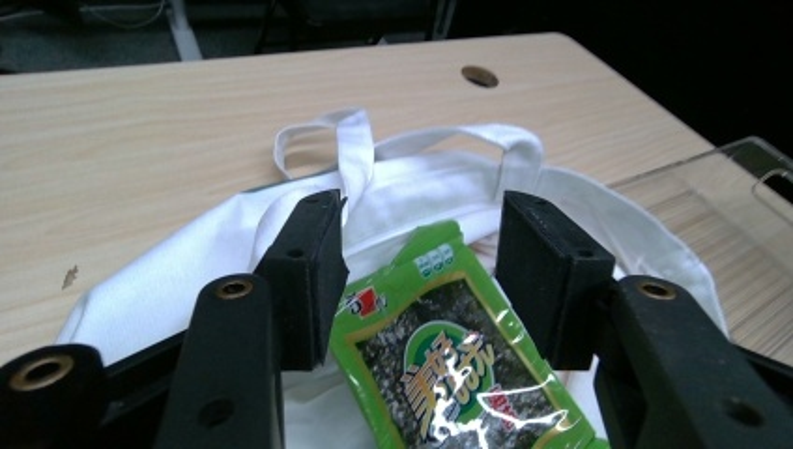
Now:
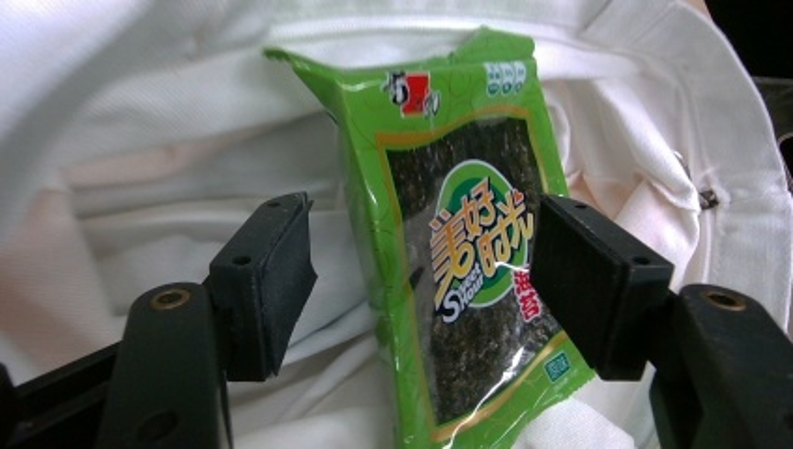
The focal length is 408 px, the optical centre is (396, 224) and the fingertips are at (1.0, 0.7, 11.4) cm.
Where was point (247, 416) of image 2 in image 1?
out of view
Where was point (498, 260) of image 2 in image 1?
[469, 389]
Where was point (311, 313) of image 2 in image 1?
out of view
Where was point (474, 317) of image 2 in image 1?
[458, 439]
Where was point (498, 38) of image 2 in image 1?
[428, 232]
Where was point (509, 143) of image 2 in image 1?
[457, 298]
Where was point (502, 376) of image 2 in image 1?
out of view
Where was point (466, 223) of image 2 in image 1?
[434, 369]
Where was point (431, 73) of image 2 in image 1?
[374, 285]
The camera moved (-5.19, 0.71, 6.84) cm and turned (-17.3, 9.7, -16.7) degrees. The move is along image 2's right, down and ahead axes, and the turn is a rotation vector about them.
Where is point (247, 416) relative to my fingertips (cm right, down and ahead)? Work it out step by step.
Match in image 1: out of view, so can't triangulate
Depth by eye ≈ 13.4 cm
Right of the camera = (x - centre x) · depth / focal length = (247 - 396) · 13.4 / 408 = -4.9 cm
Down from the camera = (y - centre y) · depth / focal length = (416 - 224) · 13.4 / 408 = 6.3 cm
From the fingertips = (right, down, depth) - fingertips = (-4.9, 6.3, 13.4) - (1.0, 0.7, 11.4) = (-5.9, 5.6, 2.0) cm
Between the fingers? no
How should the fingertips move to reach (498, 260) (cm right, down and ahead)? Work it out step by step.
Match in image 1: (469, 389)
Lens distortion: small
Without the rotation = (469, 389) rotated by (17.3, -9.7, 16.7) degrees = (368, 261)
Disparity in x = 368 - 498 = -130 px
Pixels from centre = 368 - 396 = -28 px
Depth = (focal length · move right - pixels from centre · move ahead) / disparity = (408 · (-5.19) - (-28) · 6.84) / (-130) = (-2117.52 - (-191.52)) / (-130) = -1926 / (-130) = 14.8 cm
Right of the camera = (x - centre x) · depth / focal length = (498 - 396) · 14.8 / 408 = 3.7 cm
Down from the camera = (y - centre y) · depth / focal length = (260 - 224) · 14.8 / 408 = 1.3 cm
From the fingertips = (right, down, depth) - fingertips = (3.7, 1.3, 14.8) - (1.0, 0.7, 11.4) = (2.7, 0.6, 3.4) cm
Between the fingers? no
